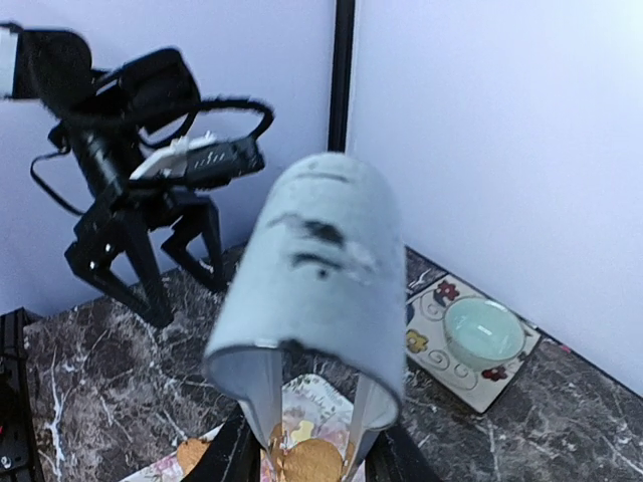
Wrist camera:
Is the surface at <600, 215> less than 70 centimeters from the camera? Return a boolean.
true
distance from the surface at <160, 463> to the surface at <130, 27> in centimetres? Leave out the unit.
57.8
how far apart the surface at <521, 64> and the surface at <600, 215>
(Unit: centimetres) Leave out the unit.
25.3
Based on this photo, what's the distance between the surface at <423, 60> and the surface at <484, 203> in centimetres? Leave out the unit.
27.7
